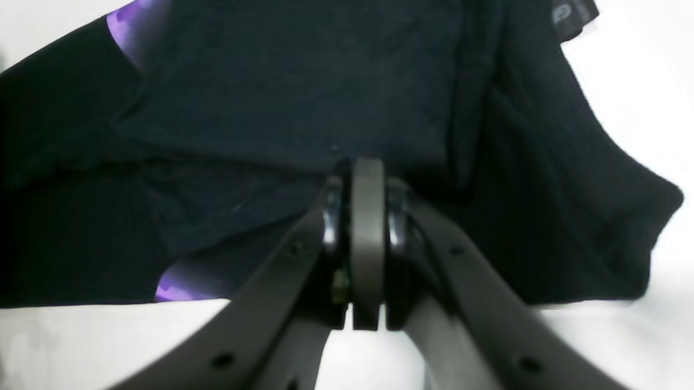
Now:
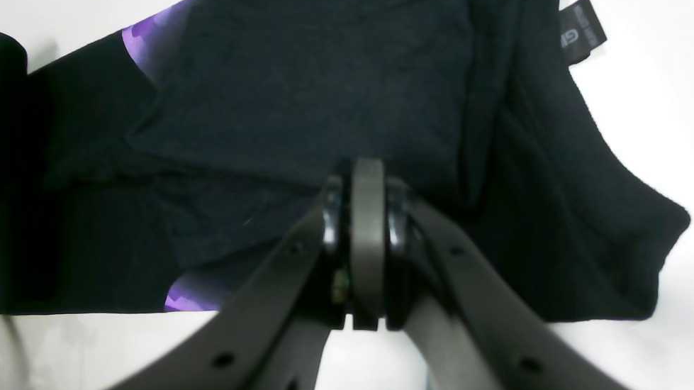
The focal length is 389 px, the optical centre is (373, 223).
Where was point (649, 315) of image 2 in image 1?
[641, 294]
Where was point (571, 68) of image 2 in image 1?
[563, 45]
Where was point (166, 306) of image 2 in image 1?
[156, 297]
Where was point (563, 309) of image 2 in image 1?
[554, 290]
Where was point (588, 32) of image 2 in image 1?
[580, 7]
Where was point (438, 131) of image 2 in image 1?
[431, 116]
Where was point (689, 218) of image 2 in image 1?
[682, 197]
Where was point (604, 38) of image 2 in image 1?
[596, 13]
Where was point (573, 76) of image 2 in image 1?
[564, 54]
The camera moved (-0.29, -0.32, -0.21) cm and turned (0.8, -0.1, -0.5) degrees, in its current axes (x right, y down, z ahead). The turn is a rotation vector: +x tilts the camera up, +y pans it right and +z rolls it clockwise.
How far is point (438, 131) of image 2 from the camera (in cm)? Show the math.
Same point in image 1: (431, 116)
Lens distortion: small
Corrected for the turn = (431, 116) rotated by (-0.8, 0.1, 0.5) degrees = (432, 122)
Parallax in y = 122 - 131 = -9 px, too small to triangulate
Depth by eye: about 17.1 cm
